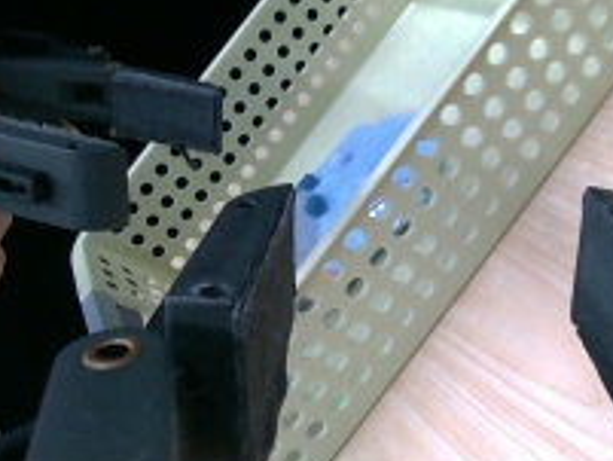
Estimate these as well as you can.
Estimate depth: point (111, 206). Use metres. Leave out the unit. 0.186
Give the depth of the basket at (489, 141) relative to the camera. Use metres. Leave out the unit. 0.263
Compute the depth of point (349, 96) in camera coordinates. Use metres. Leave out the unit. 0.438
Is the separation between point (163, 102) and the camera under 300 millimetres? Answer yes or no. yes
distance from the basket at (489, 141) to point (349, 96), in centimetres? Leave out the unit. 18.9
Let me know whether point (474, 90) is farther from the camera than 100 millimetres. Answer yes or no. yes
